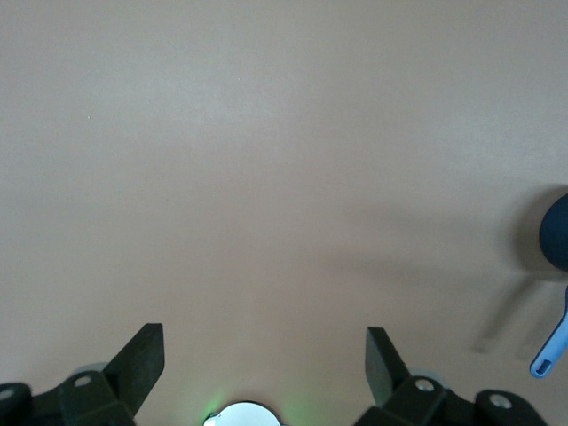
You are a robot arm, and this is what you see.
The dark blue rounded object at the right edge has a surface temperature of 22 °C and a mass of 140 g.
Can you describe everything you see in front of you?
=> I see a mostly empty, plain beige-grey surface with my two black gripper fingers at the bottom. A white rounded object with a green glow around it sits between them at the lower edge. On the right, a dark blue rounded object and a light blue handle are partly cut off, with soft shadows beside them.
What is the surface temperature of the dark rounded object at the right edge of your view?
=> 22 °C
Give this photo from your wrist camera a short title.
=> Gripper over a nearly bare surface
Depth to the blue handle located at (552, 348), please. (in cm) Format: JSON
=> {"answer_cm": 55.3}
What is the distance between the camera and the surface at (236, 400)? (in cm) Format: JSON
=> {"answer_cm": 72.0}
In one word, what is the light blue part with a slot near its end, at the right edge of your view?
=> Handle
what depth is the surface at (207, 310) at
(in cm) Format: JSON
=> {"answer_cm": 68.4}
